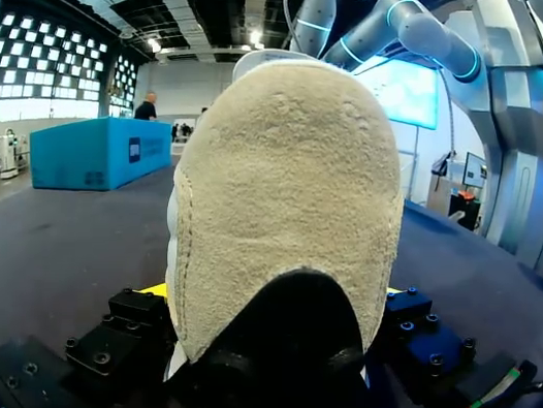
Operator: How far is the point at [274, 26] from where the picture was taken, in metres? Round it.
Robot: ~4.55 m
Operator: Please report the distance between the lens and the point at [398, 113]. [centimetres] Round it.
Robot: ~163 cm
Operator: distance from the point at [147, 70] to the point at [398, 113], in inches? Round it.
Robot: ~274 in
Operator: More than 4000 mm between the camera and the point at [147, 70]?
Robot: Yes
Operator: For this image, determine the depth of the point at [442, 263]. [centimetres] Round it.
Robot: ~18 cm
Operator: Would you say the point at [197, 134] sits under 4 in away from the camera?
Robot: Yes
